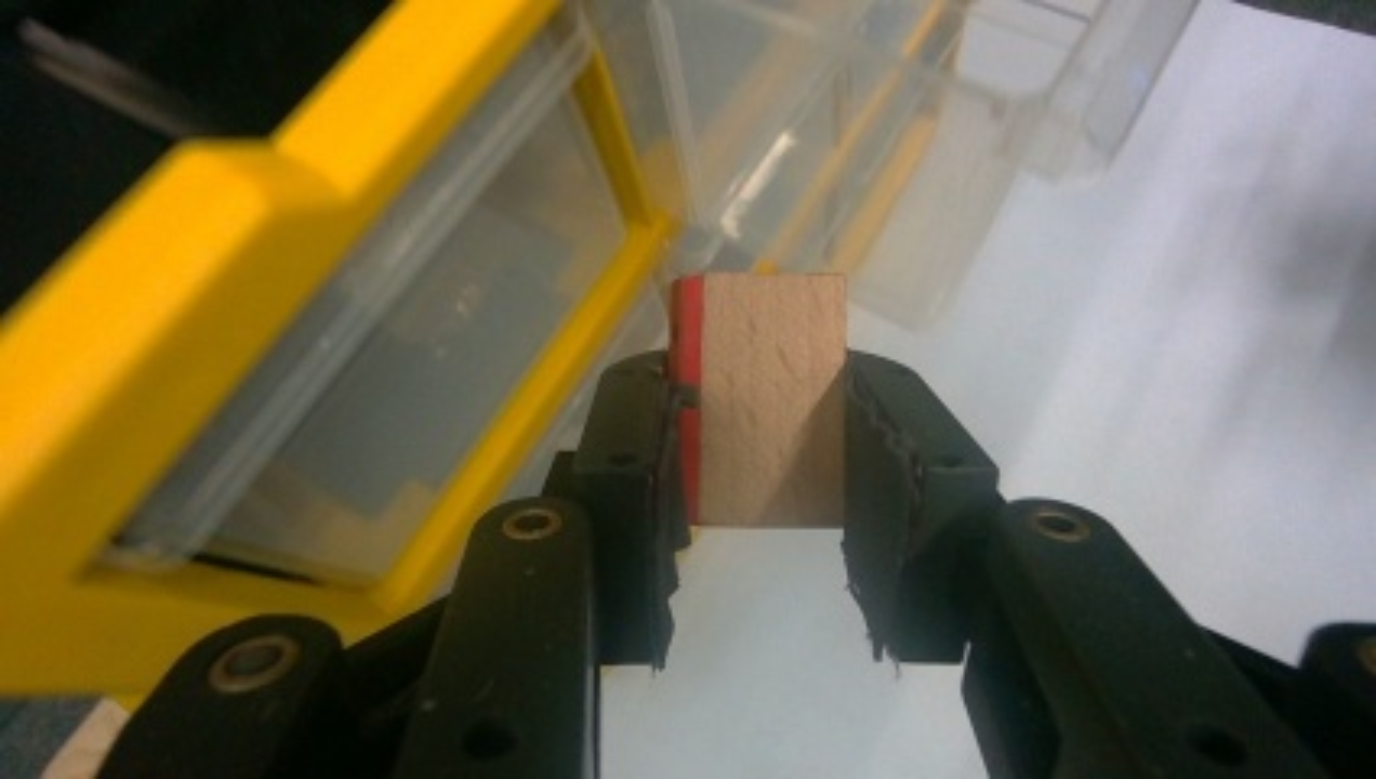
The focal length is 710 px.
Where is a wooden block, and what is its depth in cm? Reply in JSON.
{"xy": [770, 339], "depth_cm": 8.6}
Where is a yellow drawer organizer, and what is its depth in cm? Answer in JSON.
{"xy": [303, 348], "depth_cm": 11.4}
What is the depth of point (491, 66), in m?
0.113
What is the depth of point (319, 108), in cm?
10.7
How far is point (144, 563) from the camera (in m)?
0.111
